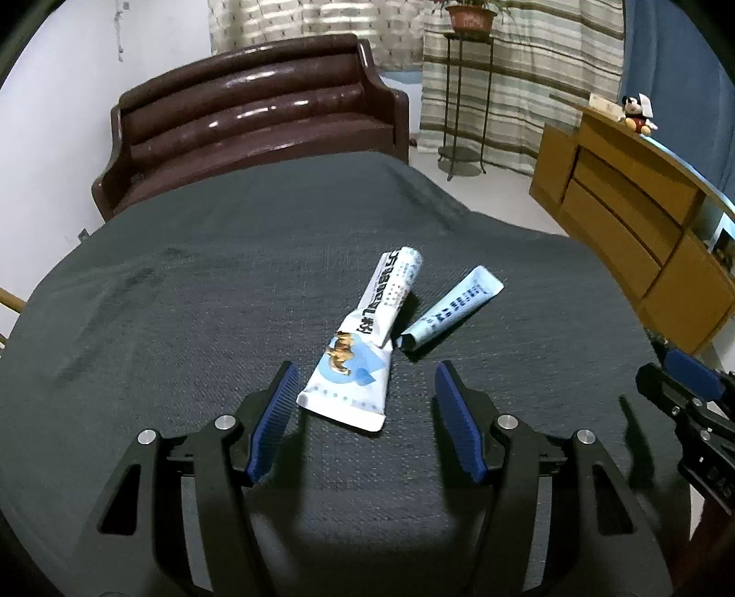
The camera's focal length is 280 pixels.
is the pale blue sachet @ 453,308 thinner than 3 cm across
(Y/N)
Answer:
Y
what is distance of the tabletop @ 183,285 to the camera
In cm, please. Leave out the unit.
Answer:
19.1
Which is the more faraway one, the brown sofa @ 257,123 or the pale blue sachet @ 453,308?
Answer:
brown sofa
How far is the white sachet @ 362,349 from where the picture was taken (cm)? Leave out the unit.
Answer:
13.7
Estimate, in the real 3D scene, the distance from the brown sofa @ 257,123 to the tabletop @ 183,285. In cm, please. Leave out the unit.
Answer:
173.0
